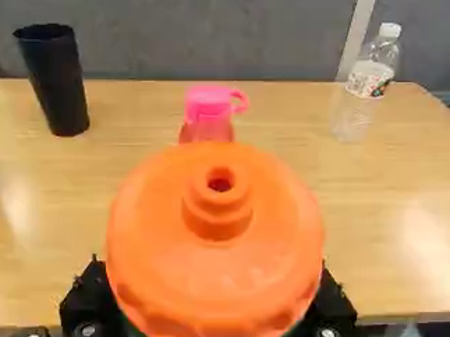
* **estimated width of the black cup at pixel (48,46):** 0.078 m
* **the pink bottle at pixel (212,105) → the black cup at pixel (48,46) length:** 0.305 m
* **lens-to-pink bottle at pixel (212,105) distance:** 0.335 m
